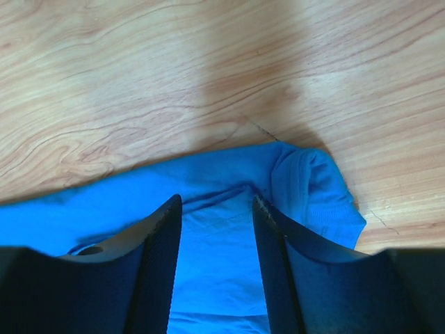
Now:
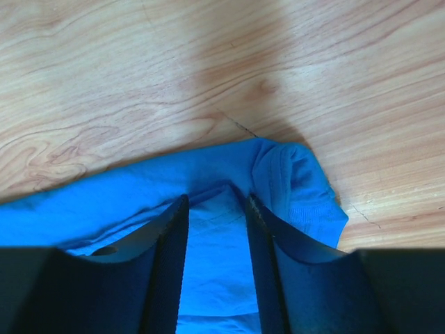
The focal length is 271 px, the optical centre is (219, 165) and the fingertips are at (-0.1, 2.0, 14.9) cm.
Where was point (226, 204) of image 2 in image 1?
[246, 204]
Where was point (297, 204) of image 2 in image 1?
[315, 207]
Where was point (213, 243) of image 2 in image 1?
[232, 242]
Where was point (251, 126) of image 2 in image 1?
[273, 130]
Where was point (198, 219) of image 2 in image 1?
[218, 218]
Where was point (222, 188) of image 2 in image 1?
[242, 188]
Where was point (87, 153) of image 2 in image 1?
[115, 152]
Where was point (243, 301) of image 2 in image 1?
[259, 301]
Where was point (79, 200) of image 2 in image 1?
[106, 196]
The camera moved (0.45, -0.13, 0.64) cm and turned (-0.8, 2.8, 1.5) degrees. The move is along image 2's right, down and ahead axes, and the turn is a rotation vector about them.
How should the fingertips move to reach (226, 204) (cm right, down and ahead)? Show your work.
In image 1: (246, 204)
Lens distortion: small
Corrected for the turn = (246, 204) rotated by (0.8, -2.8, -1.5) degrees = (234, 199)
Disparity in x = 234 - 226 = 8 px, too small to triangulate
Depth ≈ 15.1 cm
Right of the camera = (x - centre x) · depth / focal length = (226 - 219) · 15.1 / 271 = 0.4 cm
Down from the camera = (y - centre y) · depth / focal length = (204 - 165) · 15.1 / 271 = 2.2 cm
Offset = (right, down, depth) - fingertips = (0.4, 2.2, 15.1) - (-0.1, 2.0, 14.9) = (0.5, 0.2, 0.2) cm
Between the fingers? yes
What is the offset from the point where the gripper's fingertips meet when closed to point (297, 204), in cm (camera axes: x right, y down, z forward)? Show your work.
In image 1: (315, 207)
Lens distortion: small
Corrected for the turn = (315, 207) rotated by (0.8, -2.8, -1.5) degrees = (301, 200)
Disparity in x = 301 - 297 = 4 px, too small to triangulate
Depth ≈ 14.7 cm
Right of the camera = (x - centre x) · depth / focal length = (297 - 219) · 14.7 / 271 = 4.2 cm
Down from the camera = (y - centre y) · depth / focal length = (204 - 165) · 14.7 / 271 = 2.1 cm
Offset = (right, down, depth) - fingertips = (4.2, 2.1, 14.7) - (-0.1, 2.0, 14.9) = (4.3, 0.1, -0.2) cm
Between the fingers? maybe
